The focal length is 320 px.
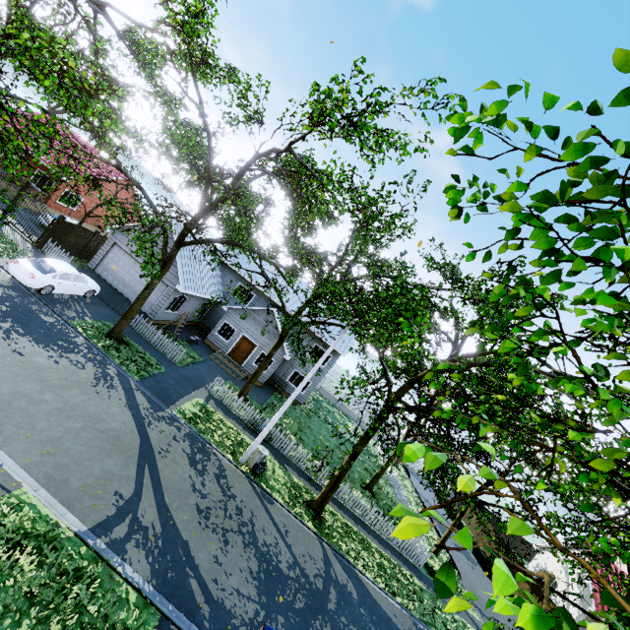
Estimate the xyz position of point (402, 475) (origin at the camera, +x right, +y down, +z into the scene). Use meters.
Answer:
(9.13, 16.86, 33.00)

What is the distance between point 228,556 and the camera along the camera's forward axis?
32.9 feet

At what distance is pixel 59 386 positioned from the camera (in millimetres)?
11391

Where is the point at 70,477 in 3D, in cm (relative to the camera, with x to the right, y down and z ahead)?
(-679, 452, 874)

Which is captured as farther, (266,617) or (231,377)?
(231,377)

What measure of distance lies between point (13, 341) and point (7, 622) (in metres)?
9.60

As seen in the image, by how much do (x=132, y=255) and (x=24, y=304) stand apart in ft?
26.9

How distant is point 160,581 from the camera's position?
804 centimetres

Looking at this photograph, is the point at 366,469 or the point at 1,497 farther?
the point at 366,469

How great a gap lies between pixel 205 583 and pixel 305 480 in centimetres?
941

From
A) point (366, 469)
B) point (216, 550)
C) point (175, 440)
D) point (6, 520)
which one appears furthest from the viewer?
point (366, 469)

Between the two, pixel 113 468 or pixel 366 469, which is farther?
pixel 366 469

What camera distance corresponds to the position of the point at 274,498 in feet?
47.3

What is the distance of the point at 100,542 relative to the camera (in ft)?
25.8

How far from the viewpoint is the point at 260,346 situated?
2584 cm

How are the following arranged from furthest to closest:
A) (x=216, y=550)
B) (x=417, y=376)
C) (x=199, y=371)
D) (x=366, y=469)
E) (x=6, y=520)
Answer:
(x=366, y=469)
(x=199, y=371)
(x=417, y=376)
(x=216, y=550)
(x=6, y=520)

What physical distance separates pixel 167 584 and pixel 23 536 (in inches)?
139

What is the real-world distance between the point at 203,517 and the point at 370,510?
36.7ft

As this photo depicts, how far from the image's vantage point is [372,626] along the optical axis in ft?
38.3

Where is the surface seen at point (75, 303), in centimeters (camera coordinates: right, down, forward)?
(-1316, -62, 1730)

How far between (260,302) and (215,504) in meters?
19.3

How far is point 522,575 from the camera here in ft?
4.18

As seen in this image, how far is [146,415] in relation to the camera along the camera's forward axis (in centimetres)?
1329
